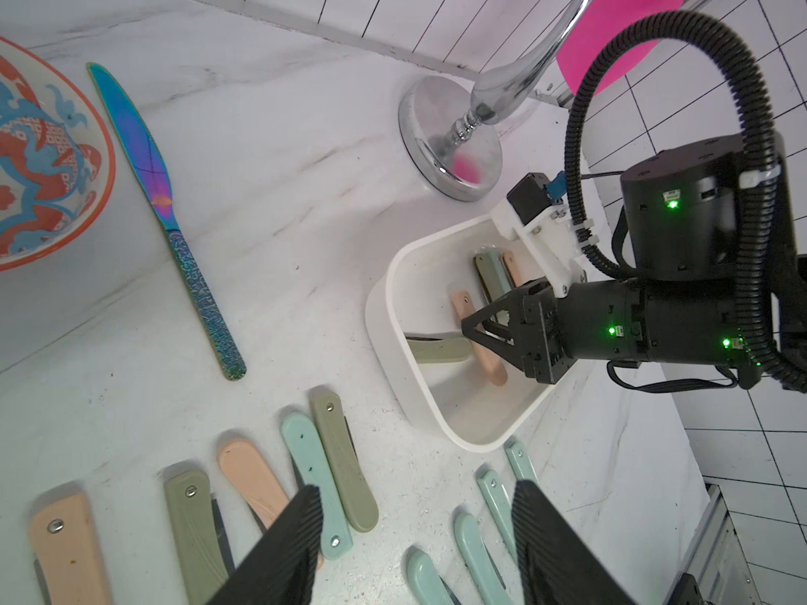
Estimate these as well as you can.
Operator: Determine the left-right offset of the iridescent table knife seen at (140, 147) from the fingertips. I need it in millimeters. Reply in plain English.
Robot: The horizontal offset in the image from the tool tip to the iridescent table knife seen at (140, 147) is 182 millimeters left.
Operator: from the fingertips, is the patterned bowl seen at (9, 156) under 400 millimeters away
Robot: yep
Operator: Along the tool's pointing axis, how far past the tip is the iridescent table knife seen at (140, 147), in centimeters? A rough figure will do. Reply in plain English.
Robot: The axial distance from the jaws to the iridescent table knife seen at (140, 147) is 19 centimeters.
